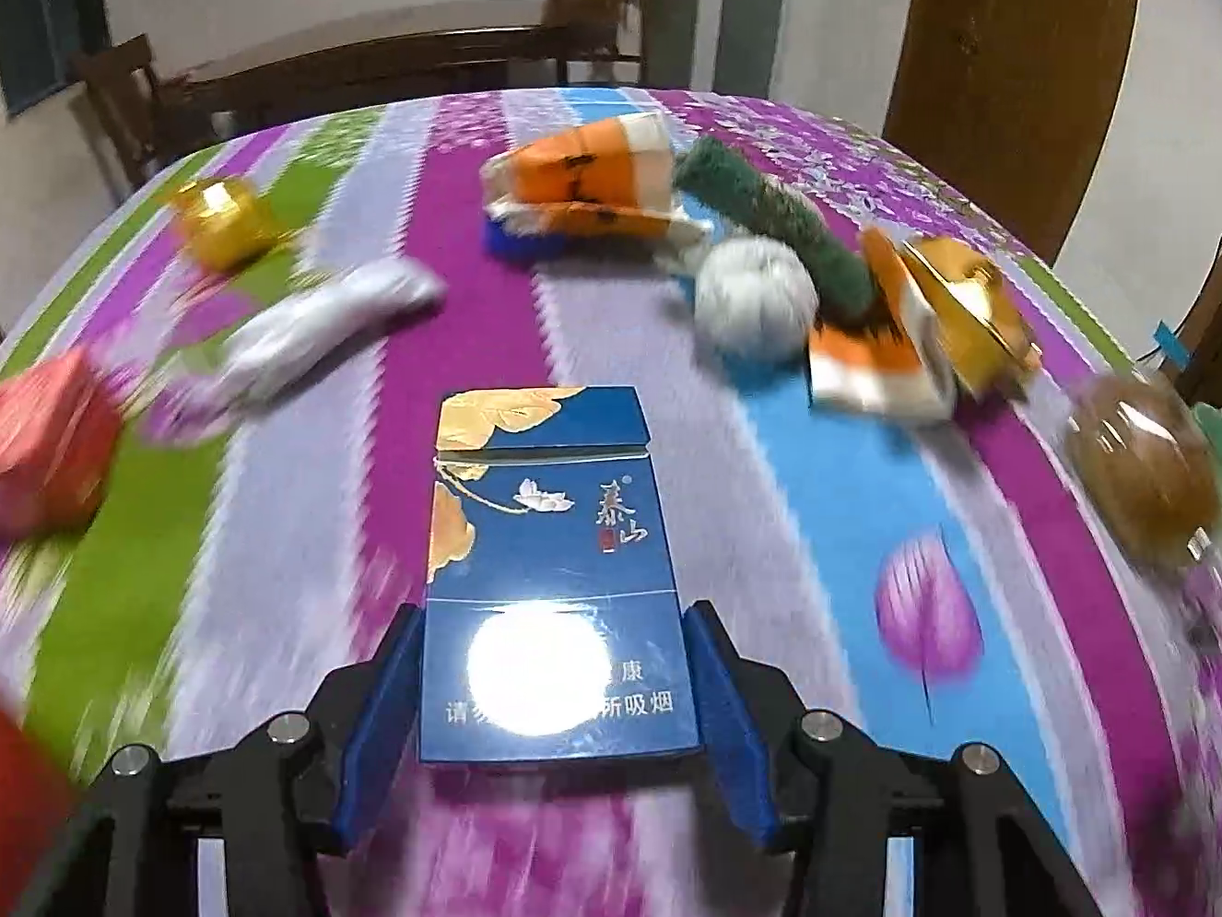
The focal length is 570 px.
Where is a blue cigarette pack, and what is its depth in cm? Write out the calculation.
Position in the image: (543, 573)
Edge pixels: (428, 579), (673, 572)
Size in the image = √((673 − 428)² + (579 − 572)²) = 245 px
Physical size ≈ 5.2 cm
Depth = focal length × physical size ÷ size in the image = 570 × 5.2 ÷ 245 = 12.1 cm
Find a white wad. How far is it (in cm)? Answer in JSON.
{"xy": [333, 326], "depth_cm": 17.9}
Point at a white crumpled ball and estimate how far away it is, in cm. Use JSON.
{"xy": [755, 299], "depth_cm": 16.7}
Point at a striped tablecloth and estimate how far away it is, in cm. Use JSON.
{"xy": [967, 538], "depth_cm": 14.2}
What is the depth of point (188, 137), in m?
1.348
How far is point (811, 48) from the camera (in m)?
1.737
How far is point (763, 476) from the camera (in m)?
0.156
